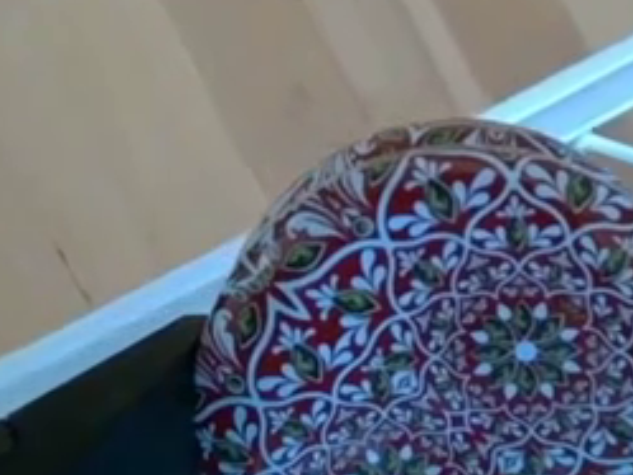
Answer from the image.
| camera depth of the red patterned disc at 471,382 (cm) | 8.7 |
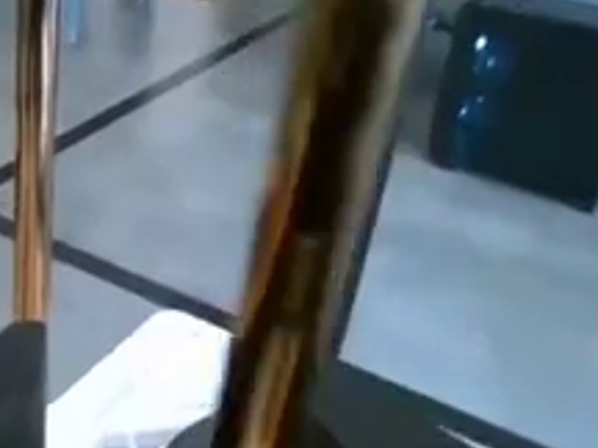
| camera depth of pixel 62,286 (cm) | 200.1 |
